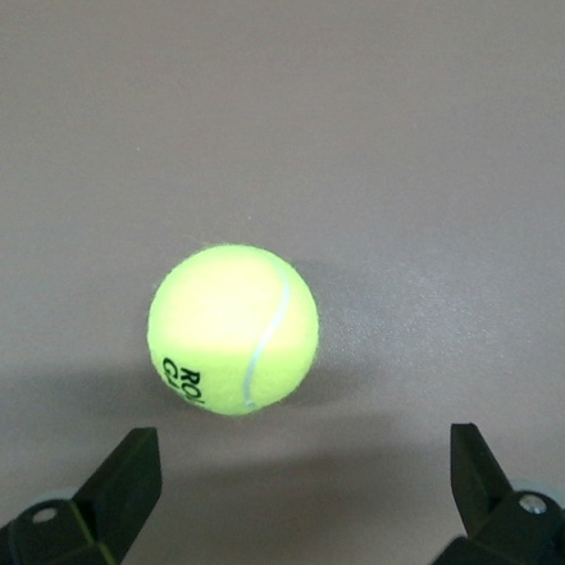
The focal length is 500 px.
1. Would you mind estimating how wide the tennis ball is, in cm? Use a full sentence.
The span of the tennis ball from edge to edge is 6.5 centimetres.
